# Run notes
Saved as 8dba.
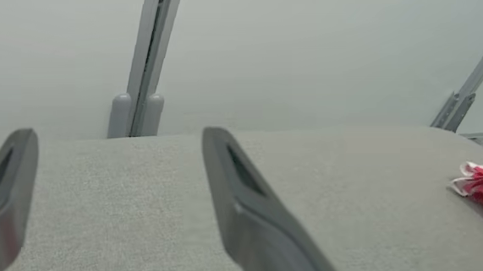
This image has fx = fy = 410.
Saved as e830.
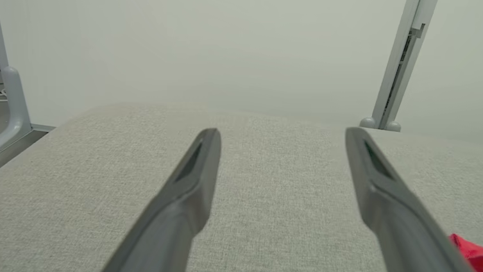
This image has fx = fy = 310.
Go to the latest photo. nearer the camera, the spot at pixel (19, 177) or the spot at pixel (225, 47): the spot at pixel (19, 177)
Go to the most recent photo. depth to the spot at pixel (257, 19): 730 millimetres
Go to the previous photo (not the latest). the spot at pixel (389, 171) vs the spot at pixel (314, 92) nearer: the spot at pixel (389, 171)
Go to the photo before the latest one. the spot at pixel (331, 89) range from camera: 1113 millimetres
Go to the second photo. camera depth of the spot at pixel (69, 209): 296 millimetres
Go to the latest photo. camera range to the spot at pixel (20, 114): 970 millimetres
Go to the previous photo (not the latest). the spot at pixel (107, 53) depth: 740 millimetres
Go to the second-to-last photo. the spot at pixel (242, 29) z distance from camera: 862 millimetres
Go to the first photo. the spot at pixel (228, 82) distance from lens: 933 millimetres
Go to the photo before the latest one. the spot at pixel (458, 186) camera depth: 618 millimetres
